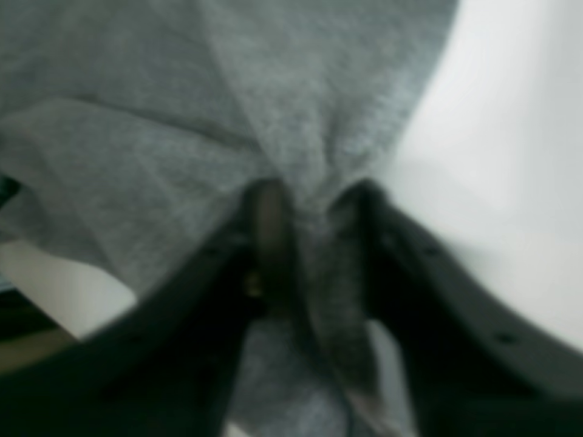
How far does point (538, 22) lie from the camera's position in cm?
10.8

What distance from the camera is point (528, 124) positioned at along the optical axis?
11.1cm

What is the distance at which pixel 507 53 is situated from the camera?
0.373ft

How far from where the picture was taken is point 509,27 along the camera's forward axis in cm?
11.3

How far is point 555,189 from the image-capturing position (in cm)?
10.7

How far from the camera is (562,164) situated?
106mm

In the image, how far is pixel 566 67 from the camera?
0.341ft
